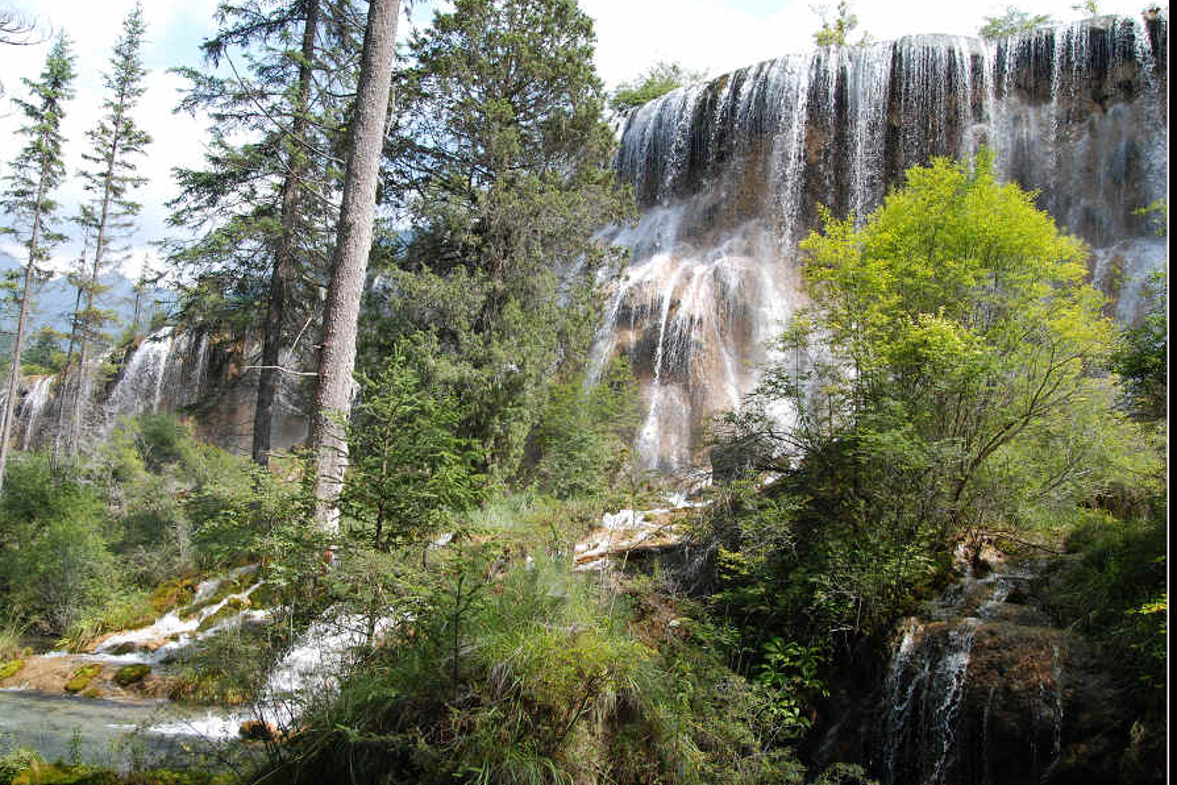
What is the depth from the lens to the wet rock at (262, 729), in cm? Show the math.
Edge pixels: (238, 730), (280, 731)
Actual span across the line of sight ≈ 30.5 cm
Span in pixels = √((280 − 238)² + (731 − 730)²) = 42 px
Focal length ≈ 740 px
Depth = focal length × actual span / span in pixels = 740 × 30.5 / 42 = 537.4 cm
